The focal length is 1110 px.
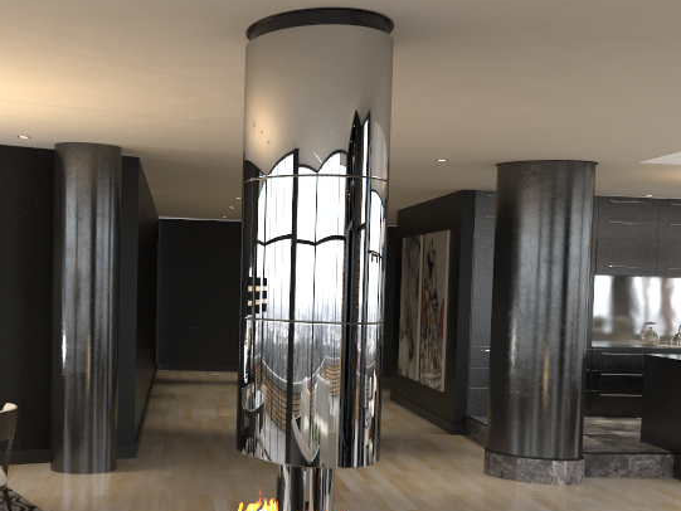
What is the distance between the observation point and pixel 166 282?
20.0m

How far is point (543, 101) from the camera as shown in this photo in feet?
21.5

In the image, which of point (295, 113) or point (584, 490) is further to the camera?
point (584, 490)

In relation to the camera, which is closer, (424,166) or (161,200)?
(424,166)

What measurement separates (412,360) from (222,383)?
440 cm

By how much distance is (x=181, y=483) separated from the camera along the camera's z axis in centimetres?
883

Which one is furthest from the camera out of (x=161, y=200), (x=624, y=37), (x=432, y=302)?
(x=161, y=200)

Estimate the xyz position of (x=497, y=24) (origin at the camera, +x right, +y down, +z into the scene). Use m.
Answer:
(0.65, -0.95, 4.72)

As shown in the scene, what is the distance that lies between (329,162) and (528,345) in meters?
5.33

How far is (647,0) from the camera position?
4.27 metres

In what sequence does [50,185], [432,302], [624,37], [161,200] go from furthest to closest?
[161,200], [432,302], [50,185], [624,37]

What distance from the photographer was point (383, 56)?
182 inches

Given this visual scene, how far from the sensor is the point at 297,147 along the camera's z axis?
14.9ft

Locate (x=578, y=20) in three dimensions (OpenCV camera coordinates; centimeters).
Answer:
(96, -94, 461)

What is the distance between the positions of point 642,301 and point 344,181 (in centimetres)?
963

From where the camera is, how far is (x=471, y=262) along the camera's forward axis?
12.4 meters

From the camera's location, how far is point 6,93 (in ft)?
22.6

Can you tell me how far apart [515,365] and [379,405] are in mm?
5030

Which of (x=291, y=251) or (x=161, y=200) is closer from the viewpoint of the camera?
(x=291, y=251)

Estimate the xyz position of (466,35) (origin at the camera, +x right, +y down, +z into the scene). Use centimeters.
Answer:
(55, -95, 494)

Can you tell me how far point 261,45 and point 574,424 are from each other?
566 centimetres

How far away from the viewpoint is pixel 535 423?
9.37 metres

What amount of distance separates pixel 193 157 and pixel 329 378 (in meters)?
5.93
